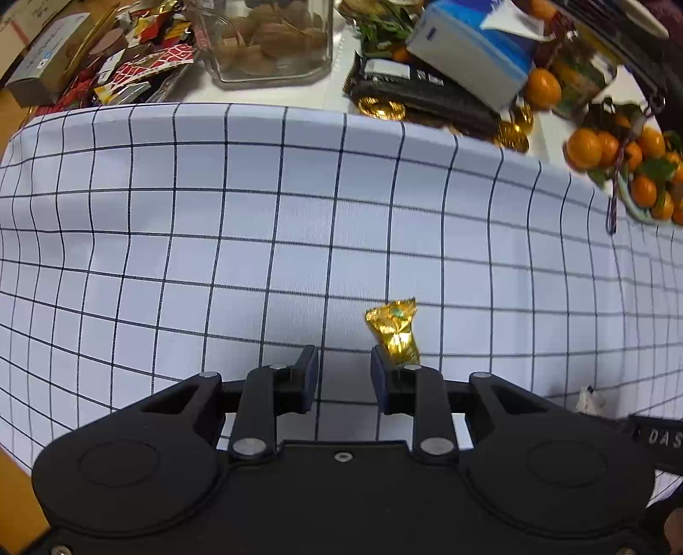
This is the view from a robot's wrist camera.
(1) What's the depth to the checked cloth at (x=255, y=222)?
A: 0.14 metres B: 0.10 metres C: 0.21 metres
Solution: C
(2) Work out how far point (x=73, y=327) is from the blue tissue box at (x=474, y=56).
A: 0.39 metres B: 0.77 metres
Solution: A
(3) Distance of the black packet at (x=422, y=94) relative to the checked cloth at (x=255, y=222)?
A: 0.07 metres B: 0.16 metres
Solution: B
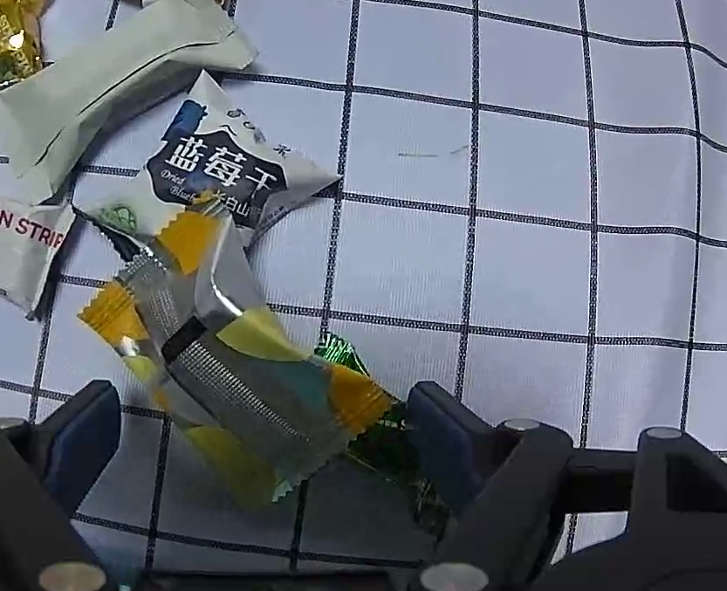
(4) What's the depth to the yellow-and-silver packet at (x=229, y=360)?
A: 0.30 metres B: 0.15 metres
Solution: B
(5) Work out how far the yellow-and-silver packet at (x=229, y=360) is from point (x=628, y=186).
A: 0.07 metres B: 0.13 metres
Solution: B
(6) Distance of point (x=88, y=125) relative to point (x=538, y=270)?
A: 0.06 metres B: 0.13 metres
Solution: B
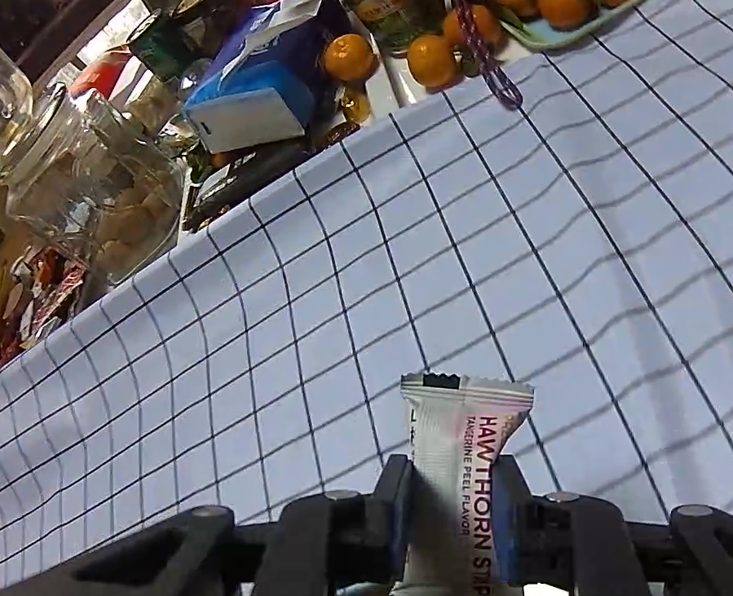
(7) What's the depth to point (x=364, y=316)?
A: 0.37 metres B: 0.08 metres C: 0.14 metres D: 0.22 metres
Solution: A
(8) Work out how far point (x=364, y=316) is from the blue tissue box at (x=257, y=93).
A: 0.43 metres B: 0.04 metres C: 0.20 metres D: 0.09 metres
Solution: C
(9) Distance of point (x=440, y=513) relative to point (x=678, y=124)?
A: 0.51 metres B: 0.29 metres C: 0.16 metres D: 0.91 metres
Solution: B
